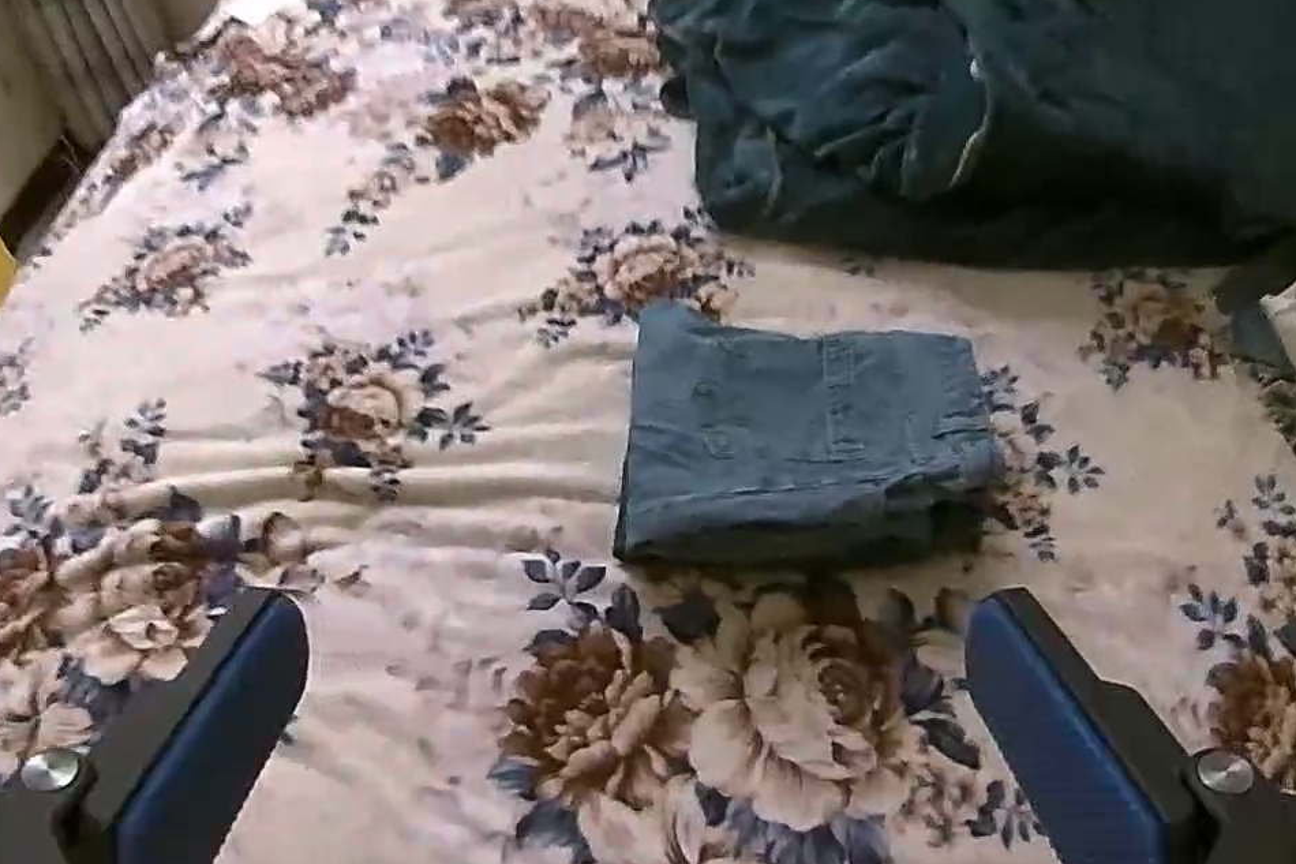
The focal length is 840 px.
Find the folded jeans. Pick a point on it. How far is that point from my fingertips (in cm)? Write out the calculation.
Where the fingertips would meet: at (629, 567), depth ≈ 13.1 cm
Folded jeans: at (797, 444), depth ≈ 63.6 cm
Forward = object depth - fingertip depth = 63.6 - 13.1 = 50.5 cm
Right of the fingertips ≈ 12.8 cm
Down from the fingertips ≈ 3.9 cm
Total distance = √(forward² + right² + down²) = √(50.5² + 12.8² + 3.9²) = 52.2 cm
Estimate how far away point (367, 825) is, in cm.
50.1
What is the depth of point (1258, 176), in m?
0.740
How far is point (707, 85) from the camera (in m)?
0.996
